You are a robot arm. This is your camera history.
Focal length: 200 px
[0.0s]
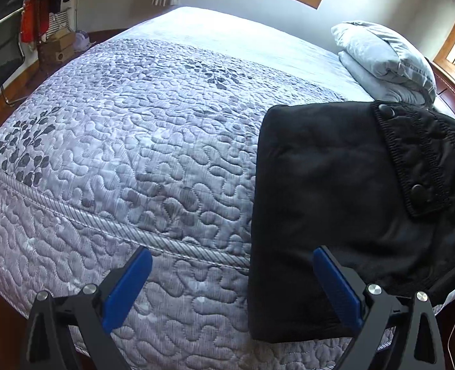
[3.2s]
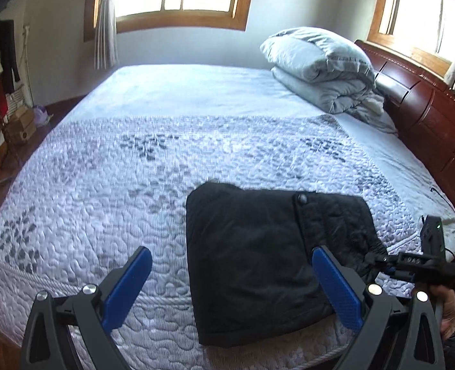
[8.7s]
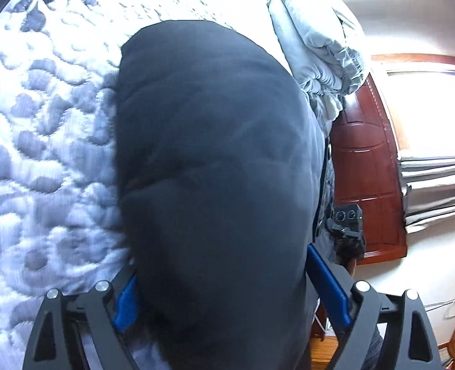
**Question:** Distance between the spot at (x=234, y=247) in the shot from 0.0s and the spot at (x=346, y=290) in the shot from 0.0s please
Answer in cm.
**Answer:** 15.8 centimeters

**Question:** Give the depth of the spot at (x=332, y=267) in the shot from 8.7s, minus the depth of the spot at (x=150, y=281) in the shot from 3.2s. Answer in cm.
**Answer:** -18.4 centimeters

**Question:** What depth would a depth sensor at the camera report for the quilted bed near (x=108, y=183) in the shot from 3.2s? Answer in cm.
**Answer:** 40.8 centimeters

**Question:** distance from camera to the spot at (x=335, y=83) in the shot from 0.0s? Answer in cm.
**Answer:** 71.7 centimeters

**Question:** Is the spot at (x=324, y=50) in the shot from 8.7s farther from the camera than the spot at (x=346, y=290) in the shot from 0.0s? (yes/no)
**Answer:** yes

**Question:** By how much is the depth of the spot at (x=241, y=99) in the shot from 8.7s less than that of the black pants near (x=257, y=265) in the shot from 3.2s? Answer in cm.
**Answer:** 14.9 centimeters

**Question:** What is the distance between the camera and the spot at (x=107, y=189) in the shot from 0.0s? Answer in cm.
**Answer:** 20.8 centimeters

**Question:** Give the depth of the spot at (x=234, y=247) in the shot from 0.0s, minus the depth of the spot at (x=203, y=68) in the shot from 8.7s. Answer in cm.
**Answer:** 12.9 centimeters

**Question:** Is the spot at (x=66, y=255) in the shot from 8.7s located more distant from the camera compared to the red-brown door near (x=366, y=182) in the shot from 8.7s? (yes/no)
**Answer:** no

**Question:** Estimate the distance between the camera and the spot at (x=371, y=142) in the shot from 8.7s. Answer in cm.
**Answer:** 115.6 centimeters

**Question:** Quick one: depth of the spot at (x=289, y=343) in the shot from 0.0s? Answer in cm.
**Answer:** 16.2 centimeters

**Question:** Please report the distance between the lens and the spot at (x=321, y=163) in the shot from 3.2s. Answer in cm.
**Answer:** 58.1 centimeters

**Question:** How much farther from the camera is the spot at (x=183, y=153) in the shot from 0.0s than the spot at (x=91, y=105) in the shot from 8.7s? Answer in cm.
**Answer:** 16.8 centimeters

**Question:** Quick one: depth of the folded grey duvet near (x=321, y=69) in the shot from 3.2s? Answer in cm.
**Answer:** 88.5 centimeters

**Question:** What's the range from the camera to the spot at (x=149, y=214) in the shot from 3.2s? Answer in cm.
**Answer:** 36.1 centimeters

